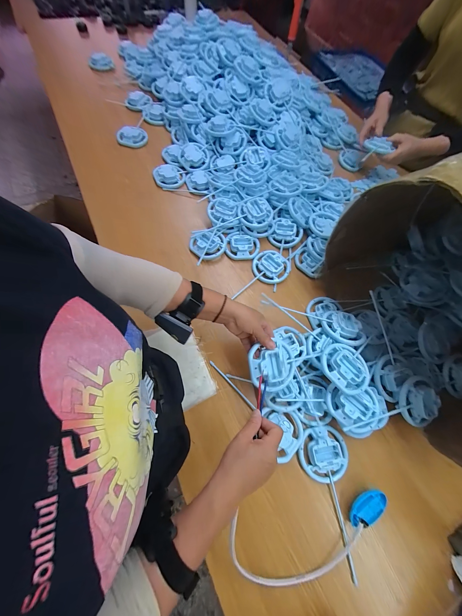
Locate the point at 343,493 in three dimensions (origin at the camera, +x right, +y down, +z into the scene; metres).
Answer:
(0.226, 0.374, 0.441)

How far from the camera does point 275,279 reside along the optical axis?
616 millimetres

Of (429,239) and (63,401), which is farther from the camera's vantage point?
(429,239)

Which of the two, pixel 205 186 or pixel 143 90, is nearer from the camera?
pixel 205 186

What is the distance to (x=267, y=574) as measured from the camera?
0.37 meters

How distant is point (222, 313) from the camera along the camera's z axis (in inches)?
16.12

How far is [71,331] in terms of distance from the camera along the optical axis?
162mm

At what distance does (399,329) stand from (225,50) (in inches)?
48.60

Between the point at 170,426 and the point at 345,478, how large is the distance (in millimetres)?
399

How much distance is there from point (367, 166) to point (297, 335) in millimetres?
790

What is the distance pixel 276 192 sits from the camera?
0.70 m

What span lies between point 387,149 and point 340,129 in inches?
11.64

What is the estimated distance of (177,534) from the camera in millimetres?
252

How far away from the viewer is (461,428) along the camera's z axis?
0.47 meters

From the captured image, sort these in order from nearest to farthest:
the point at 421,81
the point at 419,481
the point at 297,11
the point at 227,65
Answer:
1. the point at 419,481
2. the point at 421,81
3. the point at 227,65
4. the point at 297,11

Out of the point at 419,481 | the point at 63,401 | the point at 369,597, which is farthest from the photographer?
the point at 419,481

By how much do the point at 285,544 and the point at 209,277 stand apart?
591mm

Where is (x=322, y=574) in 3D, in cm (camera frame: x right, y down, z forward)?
(15.8, 46.0, 37.7)

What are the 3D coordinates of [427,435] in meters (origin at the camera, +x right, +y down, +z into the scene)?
(0.416, 0.271, 0.465)

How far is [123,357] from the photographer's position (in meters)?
0.19

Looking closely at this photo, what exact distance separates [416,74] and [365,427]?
1159mm

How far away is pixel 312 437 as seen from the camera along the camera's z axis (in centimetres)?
46.0

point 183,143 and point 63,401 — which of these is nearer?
point 63,401
